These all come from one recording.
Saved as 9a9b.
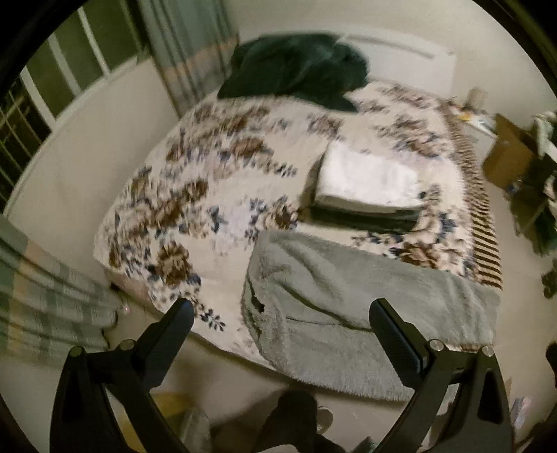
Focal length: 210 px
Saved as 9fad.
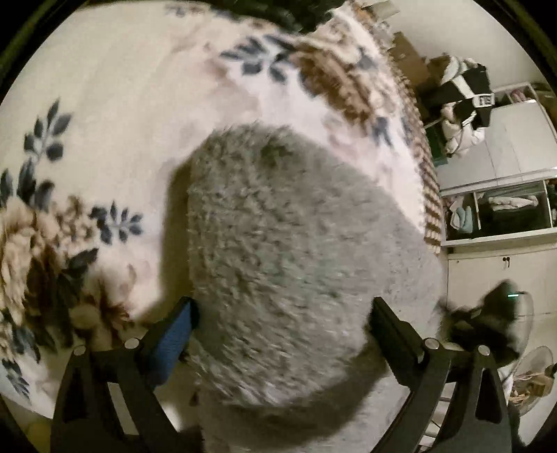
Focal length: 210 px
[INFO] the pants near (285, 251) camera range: 0.09 m
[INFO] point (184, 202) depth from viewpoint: 0.13 m
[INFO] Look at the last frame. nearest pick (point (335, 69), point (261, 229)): Point (261, 229)
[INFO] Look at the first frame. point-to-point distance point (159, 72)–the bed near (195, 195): 0.94 m
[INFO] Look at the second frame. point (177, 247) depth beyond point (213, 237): 0.03 m
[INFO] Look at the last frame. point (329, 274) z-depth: 0.09 m
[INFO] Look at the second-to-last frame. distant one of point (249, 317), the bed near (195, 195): The bed near (195, 195)
